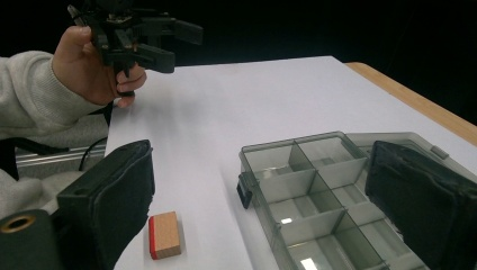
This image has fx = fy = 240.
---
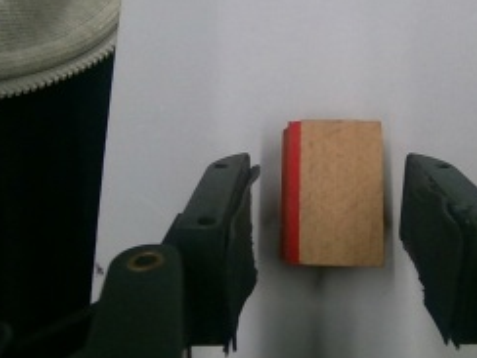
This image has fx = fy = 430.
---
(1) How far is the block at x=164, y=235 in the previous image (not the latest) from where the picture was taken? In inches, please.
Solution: Roughly 8.3 inches
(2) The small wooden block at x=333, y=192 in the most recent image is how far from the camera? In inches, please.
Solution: Roughly 4.0 inches
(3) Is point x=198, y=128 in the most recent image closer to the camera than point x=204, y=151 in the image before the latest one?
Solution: Yes
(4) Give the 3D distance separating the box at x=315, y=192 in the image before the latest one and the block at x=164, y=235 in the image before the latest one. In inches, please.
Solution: Roughly 5.9 inches
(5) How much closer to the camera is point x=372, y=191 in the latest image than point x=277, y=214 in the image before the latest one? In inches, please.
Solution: 5.9 inches
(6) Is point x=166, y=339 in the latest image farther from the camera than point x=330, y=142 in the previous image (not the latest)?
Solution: No
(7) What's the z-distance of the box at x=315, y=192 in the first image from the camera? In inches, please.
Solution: Roughly 9.8 inches
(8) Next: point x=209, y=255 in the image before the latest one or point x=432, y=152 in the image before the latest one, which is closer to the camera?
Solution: Point x=209, y=255 in the image before the latest one
